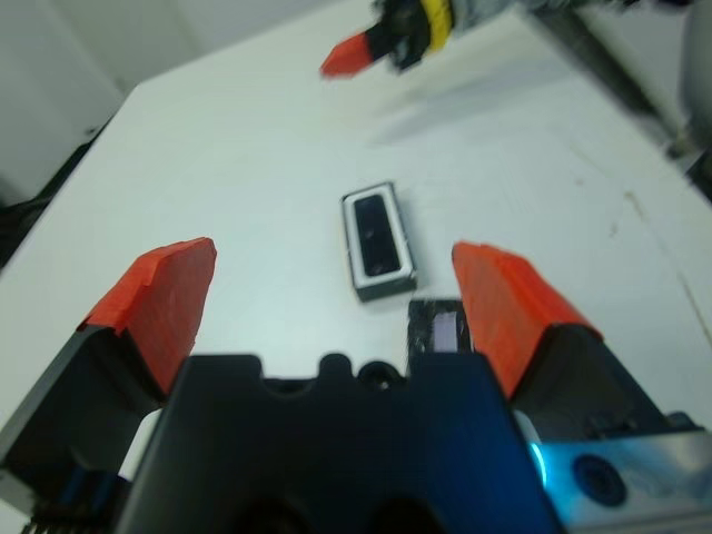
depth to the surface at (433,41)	33 centimetres.
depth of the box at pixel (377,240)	27 centimetres.
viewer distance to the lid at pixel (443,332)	20 centimetres.
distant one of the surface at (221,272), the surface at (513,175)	The surface at (221,272).
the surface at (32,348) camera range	42 centimetres.
